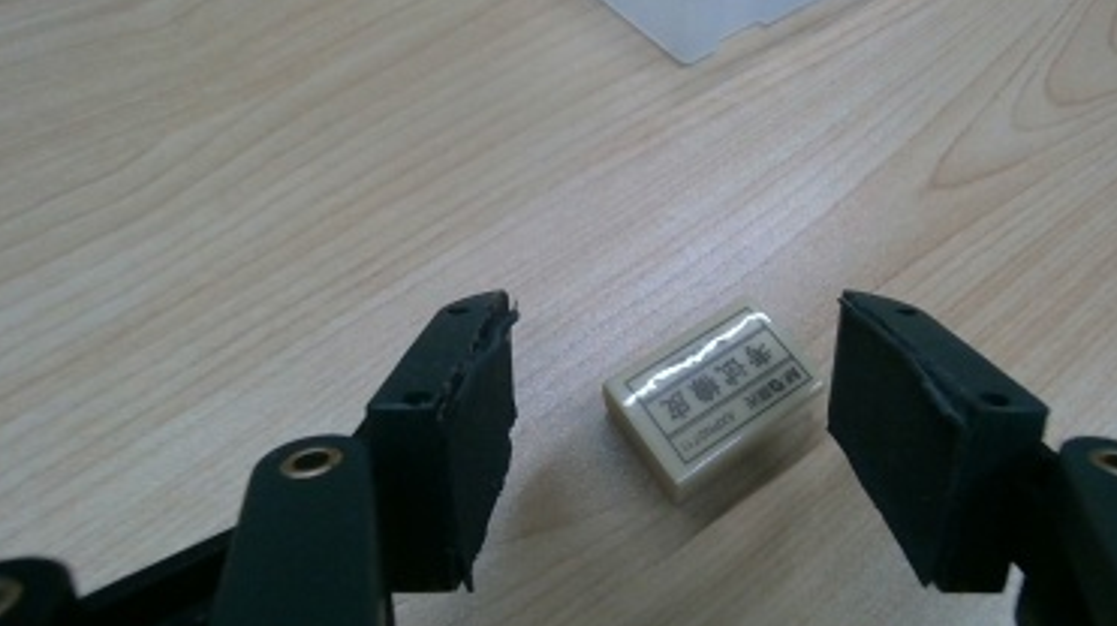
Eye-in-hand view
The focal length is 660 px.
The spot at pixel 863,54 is 0.0 cm above the work surface.
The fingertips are 1.7 cm off the work surface.
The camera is 11.9 cm above the work surface.
